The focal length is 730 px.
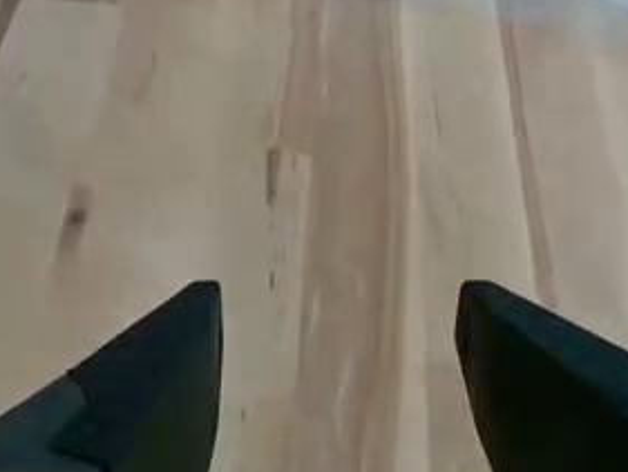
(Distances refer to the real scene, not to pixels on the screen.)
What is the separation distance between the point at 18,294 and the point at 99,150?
6.3 cm

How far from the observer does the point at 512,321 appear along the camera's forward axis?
0.09m

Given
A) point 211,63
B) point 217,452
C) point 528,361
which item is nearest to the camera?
point 528,361

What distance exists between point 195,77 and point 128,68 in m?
0.03

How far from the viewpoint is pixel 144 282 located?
0.803 ft

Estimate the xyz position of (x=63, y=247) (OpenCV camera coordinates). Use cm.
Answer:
(-8.6, 0.4, 24.6)

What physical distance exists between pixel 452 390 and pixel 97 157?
5.97 inches

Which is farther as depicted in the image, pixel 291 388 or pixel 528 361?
pixel 291 388

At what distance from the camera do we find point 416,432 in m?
0.24

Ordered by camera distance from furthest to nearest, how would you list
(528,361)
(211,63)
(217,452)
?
(211,63) > (217,452) > (528,361)

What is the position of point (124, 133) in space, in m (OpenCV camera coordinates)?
(-0.074, -0.040, 0.274)

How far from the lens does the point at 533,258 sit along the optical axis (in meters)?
0.28

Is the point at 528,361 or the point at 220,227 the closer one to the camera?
the point at 528,361

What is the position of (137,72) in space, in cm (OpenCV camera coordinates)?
(-7.3, -6.7, 29.0)

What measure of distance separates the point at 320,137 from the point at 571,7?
0.16 metres

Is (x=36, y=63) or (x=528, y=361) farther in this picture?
(x=36, y=63)

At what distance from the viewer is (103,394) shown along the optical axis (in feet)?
0.22

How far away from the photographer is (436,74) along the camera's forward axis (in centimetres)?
32.2

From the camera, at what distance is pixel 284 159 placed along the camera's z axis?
11.12 inches

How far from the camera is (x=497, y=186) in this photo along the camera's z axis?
295 millimetres

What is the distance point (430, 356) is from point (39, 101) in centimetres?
17.5

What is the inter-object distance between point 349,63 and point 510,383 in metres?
0.24

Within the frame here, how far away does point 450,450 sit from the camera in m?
0.24
